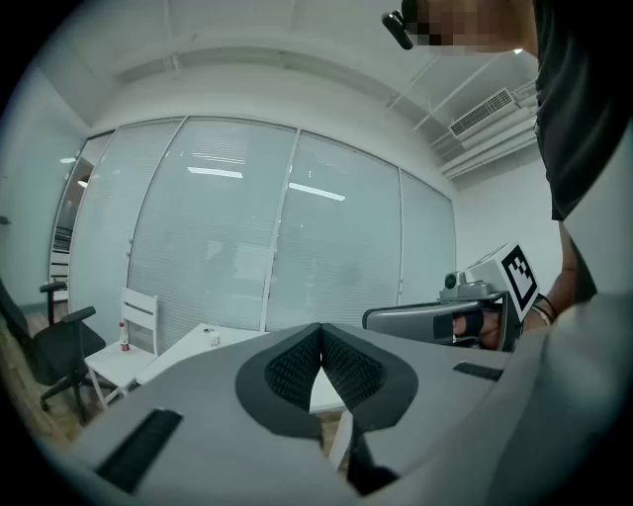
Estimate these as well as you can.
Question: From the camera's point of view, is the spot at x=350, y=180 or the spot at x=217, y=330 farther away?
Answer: The spot at x=350, y=180.

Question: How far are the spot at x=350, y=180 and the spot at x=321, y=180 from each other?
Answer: 0.26 m.

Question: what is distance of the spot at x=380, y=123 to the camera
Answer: 1.39 m.

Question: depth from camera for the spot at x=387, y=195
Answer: 1.25 m.

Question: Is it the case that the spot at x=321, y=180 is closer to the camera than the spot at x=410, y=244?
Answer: Yes.

